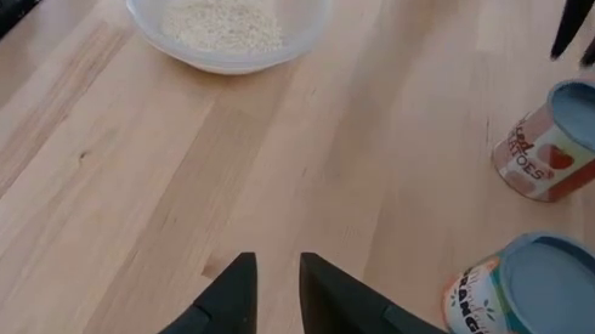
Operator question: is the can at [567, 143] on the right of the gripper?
yes

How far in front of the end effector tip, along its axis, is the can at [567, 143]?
150 millimetres

